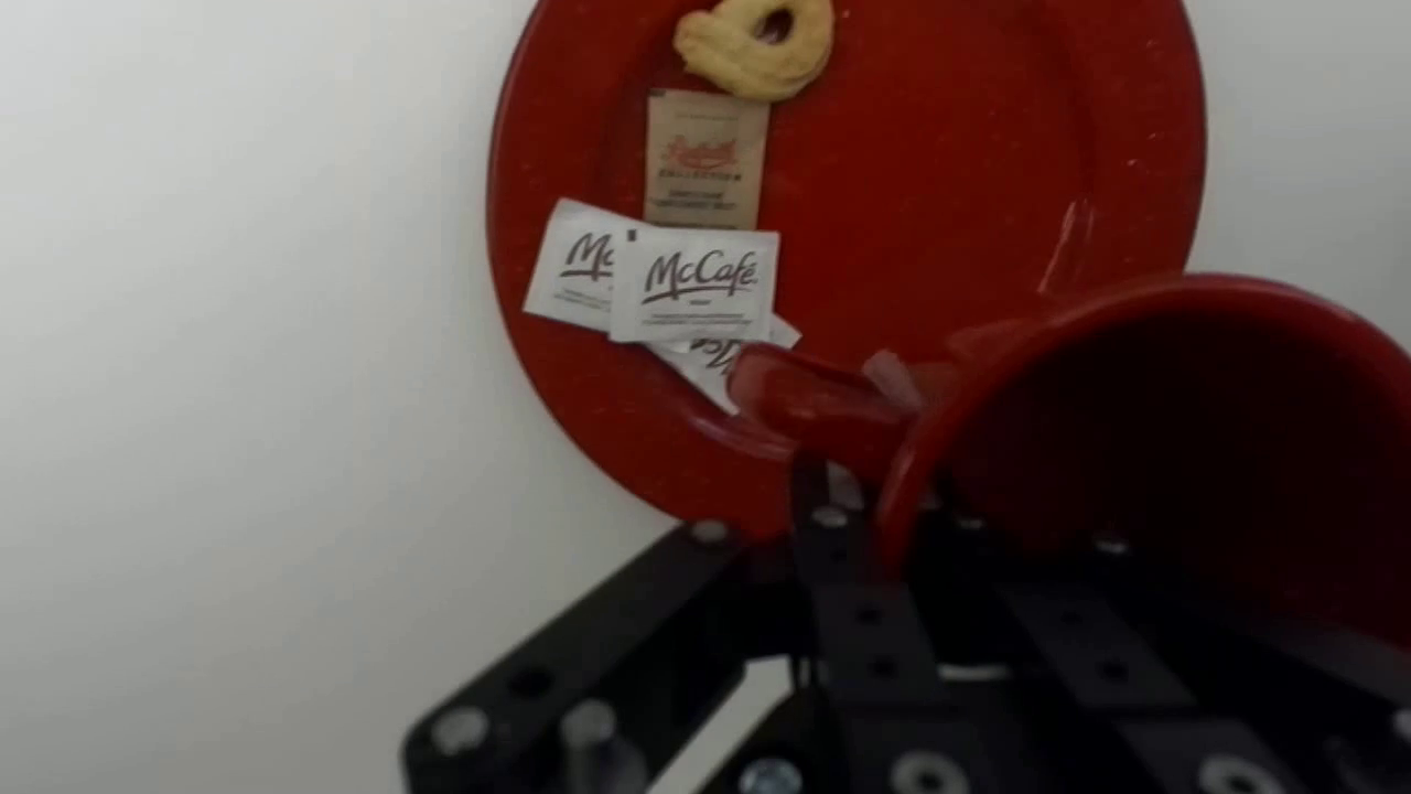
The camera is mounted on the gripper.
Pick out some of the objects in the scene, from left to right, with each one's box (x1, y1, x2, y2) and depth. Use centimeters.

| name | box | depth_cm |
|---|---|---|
| red plate | [488, 0, 1205, 535] | 30.7 |
| white sugar packet | [524, 198, 646, 332] | 29.3 |
| white sugar packet | [610, 227, 779, 342] | 30.1 |
| brown sugar packet | [644, 89, 769, 229] | 29.4 |
| white sugar packet | [647, 315, 801, 416] | 32.0 |
| ring-shaped cookie | [675, 0, 833, 101] | 27.0 |

